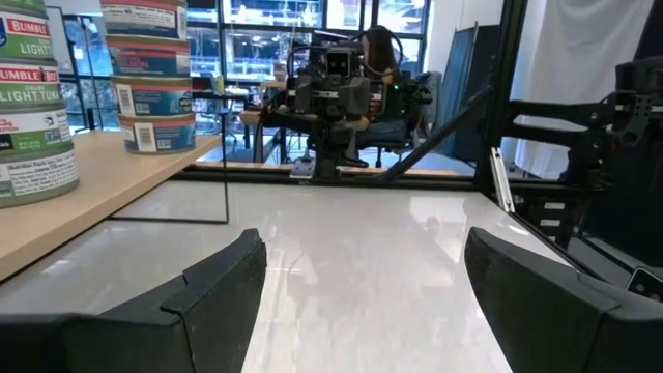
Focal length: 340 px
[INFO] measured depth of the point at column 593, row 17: 243 cm
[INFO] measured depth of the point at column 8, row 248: 24 cm
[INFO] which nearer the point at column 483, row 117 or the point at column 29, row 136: The point at column 29, row 136
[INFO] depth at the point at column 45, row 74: 27 cm
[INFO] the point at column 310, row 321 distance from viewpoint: 30 cm
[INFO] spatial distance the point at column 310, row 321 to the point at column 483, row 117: 56 cm
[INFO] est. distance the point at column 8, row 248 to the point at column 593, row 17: 332 cm
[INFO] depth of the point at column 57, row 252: 38 cm
